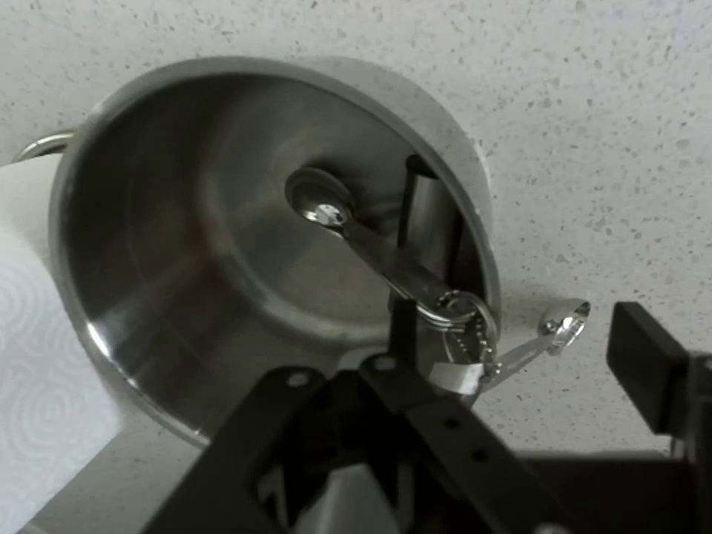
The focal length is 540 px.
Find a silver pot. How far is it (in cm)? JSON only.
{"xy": [216, 294], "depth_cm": 28.7}
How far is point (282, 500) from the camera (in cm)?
9.5
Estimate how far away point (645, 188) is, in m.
0.262
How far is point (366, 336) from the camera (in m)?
0.303
